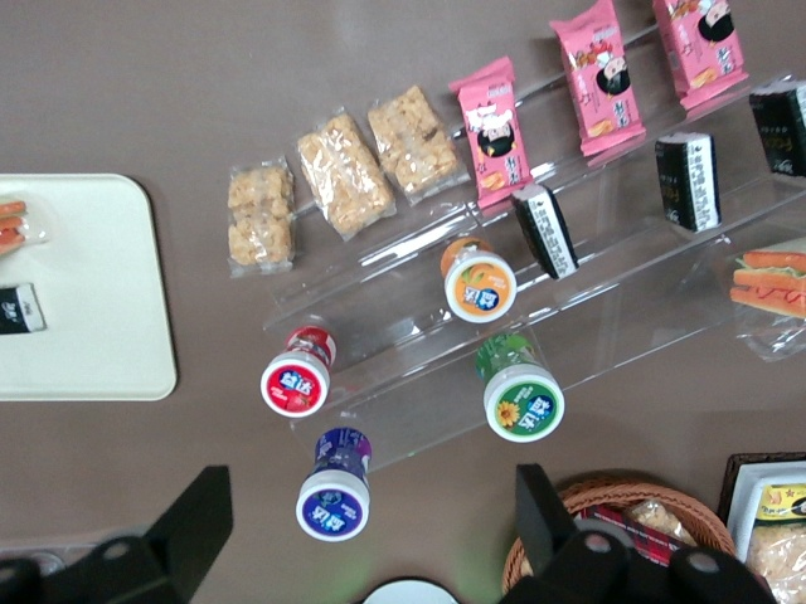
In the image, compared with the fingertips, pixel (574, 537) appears lower.
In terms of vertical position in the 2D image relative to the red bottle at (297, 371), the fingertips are further down.
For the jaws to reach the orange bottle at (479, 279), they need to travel 2 inches to the right, 2 inches up and 9 inches forward.
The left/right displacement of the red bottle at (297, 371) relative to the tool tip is 3 inches to the left.
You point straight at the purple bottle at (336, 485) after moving 2 inches to the left and 4 inches down.
